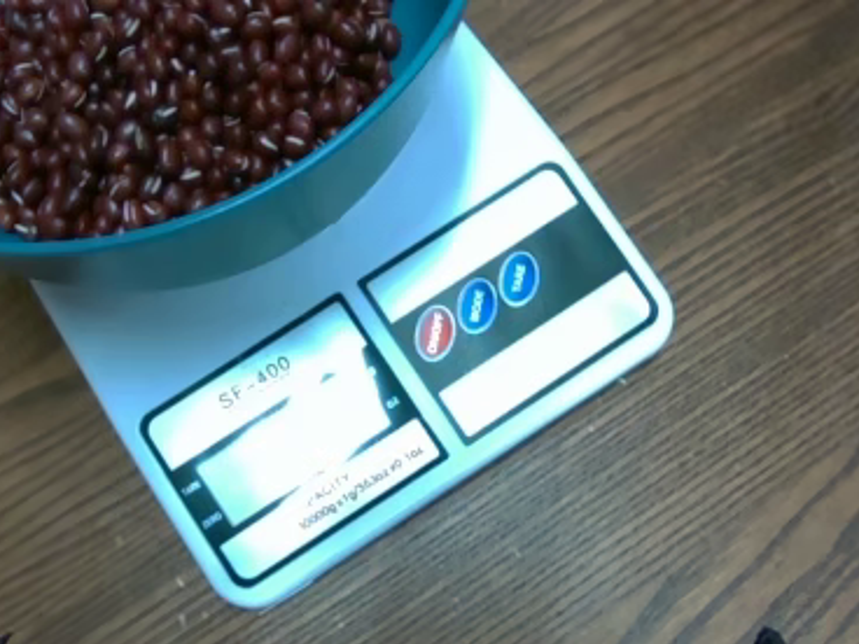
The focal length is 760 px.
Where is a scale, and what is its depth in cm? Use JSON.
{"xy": [318, 386], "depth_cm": 21.2}
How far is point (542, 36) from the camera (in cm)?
25.2
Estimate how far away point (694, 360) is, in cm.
22.6
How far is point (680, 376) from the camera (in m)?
0.225
